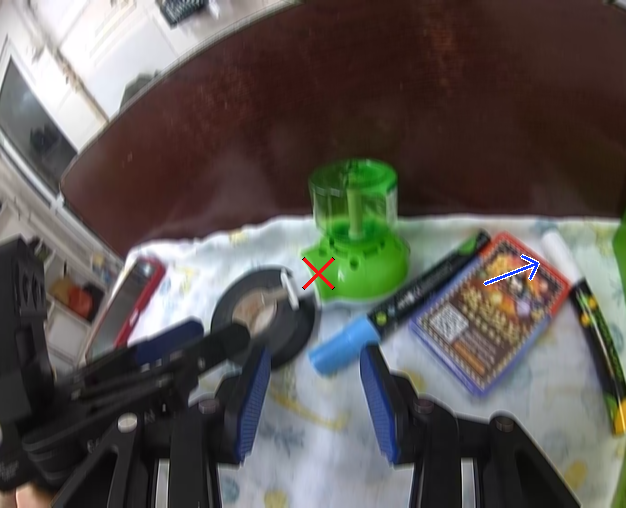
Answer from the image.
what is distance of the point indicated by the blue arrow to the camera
approx. 0.127 m
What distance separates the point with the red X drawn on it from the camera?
approx. 0.151 m
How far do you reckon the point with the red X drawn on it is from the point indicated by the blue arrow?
approx. 0.132 m
